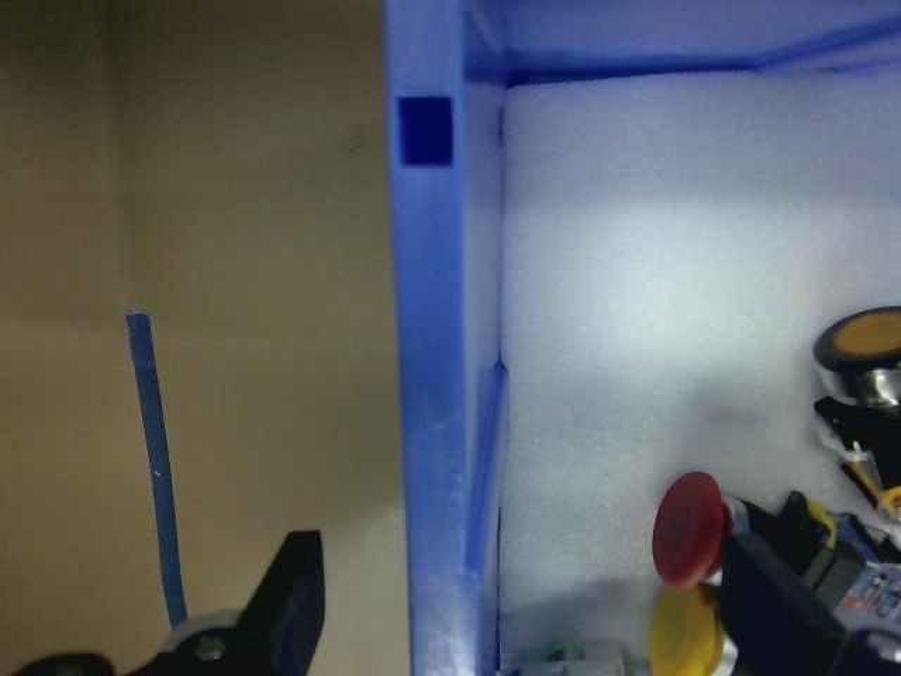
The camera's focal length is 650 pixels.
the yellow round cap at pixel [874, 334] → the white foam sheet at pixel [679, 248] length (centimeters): 6
